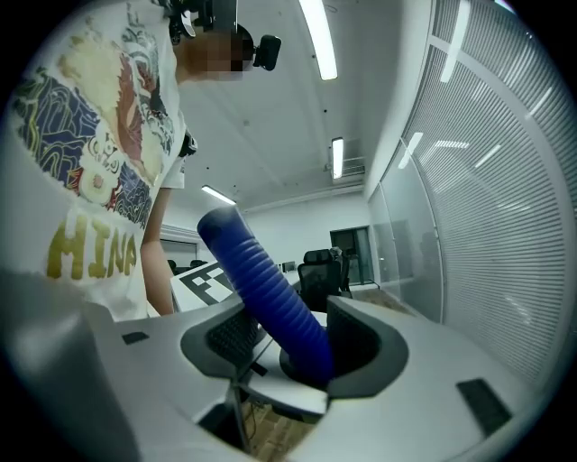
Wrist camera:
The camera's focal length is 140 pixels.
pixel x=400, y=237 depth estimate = 195.6 cm.
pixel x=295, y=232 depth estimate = 440.8 cm.
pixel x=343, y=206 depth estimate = 415.2 cm.
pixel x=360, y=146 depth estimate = 286.9 cm.
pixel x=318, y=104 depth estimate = 193.9 cm.
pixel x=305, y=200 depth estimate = 454.9 cm.
